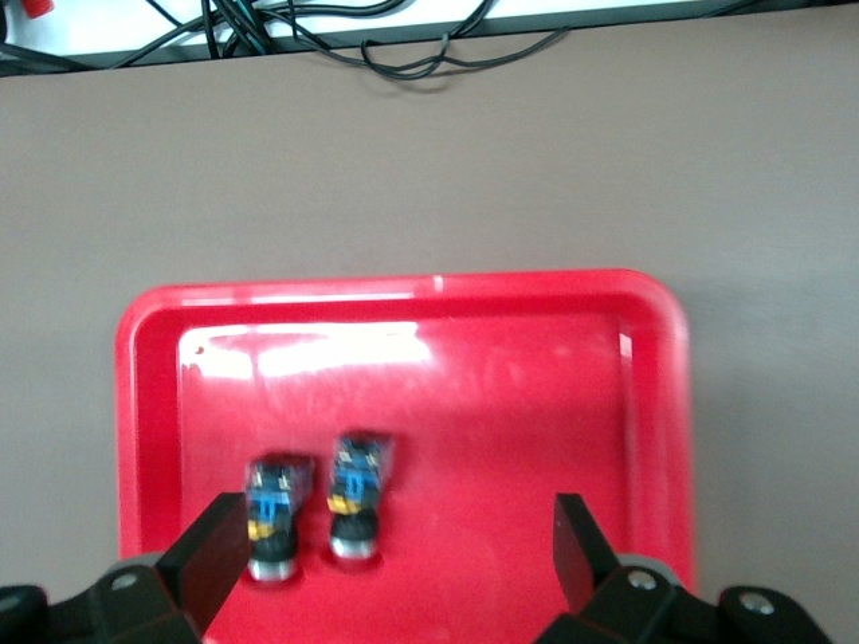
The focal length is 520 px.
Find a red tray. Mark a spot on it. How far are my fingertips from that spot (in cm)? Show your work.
Where the fingertips would meet: pixel (401, 524), depth ~ 16.4 cm
Red tray: pixel (520, 388), depth ~ 32.1 cm
Forward = object depth - fingertip depth = 32.1 - 16.4 = 15.7 cm
Right of the fingertips ~ 6.3 cm
Down from the fingertips ~ -2.5 cm
Total distance = sqrt(forward**2 + right**2 + down**2) = sqrt(15.7**2 + 6.3**2 + (-2.5)**2) = 17.1 cm
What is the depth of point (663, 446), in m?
0.291
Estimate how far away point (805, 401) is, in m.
0.310
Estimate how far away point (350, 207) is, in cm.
33.1
